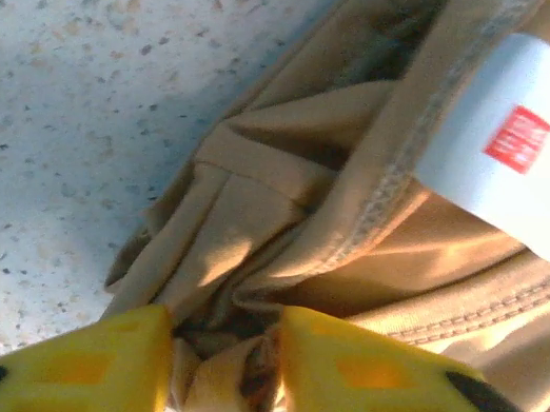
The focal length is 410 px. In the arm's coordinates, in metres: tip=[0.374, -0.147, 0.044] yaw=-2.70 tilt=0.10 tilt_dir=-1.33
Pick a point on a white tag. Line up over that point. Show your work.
White tag: at (488, 159)
Where the gripper would land: (223, 328)
Error right in the picture ≈ 0.040 m
Error up in the picture ≈ 0.045 m
Picture right, in the arm's axes = (cos(yaw), sin(yaw)) = (cos(-2.70), sin(-2.70)) = (-0.904, -0.427)
Picture up, in the arm's axes = (-sin(yaw), cos(yaw)) = (0.427, -0.904)
Move = error right × picture right + error up × picture up = 0.040 × (-0.904, -0.427) + 0.045 × (0.427, -0.904) = (-0.017, -0.058) m
New position = tip + move = (0.374, -0.147) + (-0.017, -0.058) = (0.357, -0.205) m
Distance to move = √((-0.017)² + (-0.058)²) = 0.060 m
Already lined up (within 0.02 m)? 0.060 ≥ 0.02, so no
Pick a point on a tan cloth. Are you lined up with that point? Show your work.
Tan cloth: at (298, 207)
Where the gripper would land: (223, 328)
Error right in the picture ≈ 0.016 m
Error up in the picture ≈ 0.029 m
Picture right, in the arm's axes = (cos(yaw), sin(yaw)) = (cos(-2.70), sin(-2.70)) = (-0.904, -0.427)
Picture up, in the arm's axes = (-sin(yaw), cos(yaw)) = (0.427, -0.904)
Move = error right × picture right + error up × picture up = 0.016 × (-0.904, -0.427) + 0.029 × (0.427, -0.904) = (-0.002, -0.033) m
New position = tip + move = (0.374, -0.147) + (-0.002, -0.033) = (0.372, -0.180) m
Distance to move = √((-0.002)² + (-0.033)²) = 0.033 m
Lined up (within 0.02 m)? 0.033 ≥ 0.02, so no
